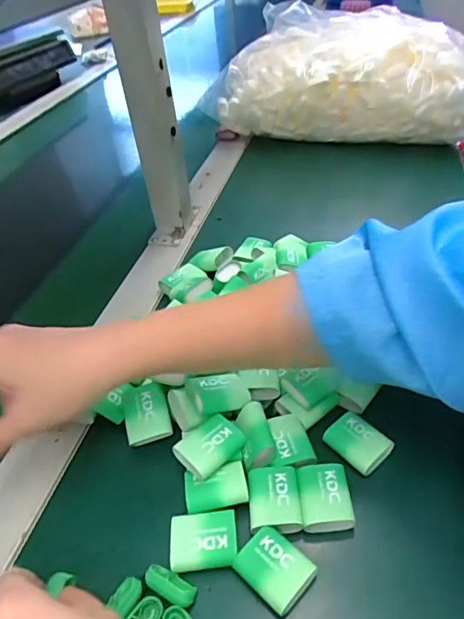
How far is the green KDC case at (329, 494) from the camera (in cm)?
32.3
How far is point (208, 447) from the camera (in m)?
0.33
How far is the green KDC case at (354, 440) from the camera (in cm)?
35.1
